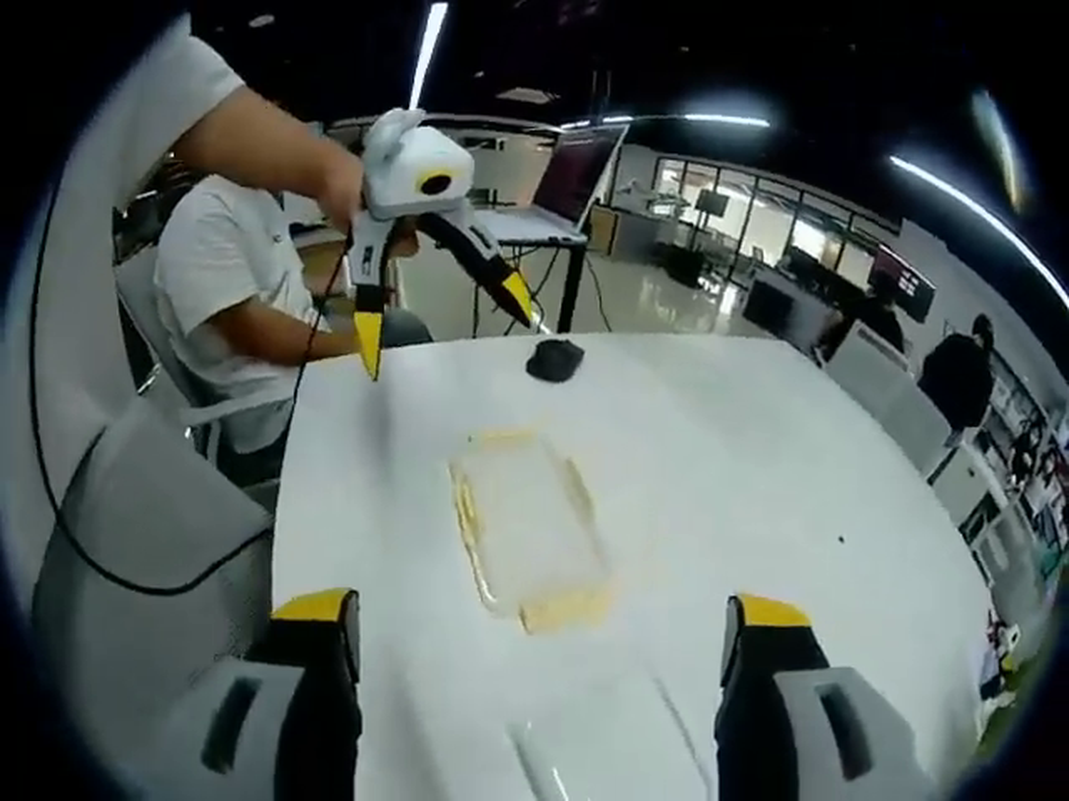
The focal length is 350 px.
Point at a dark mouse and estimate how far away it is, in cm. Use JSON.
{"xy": [555, 356], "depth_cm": 46.5}
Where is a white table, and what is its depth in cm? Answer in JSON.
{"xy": [752, 468], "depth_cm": 39.2}
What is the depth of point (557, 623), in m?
0.228
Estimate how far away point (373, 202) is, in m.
0.199
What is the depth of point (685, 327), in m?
2.868
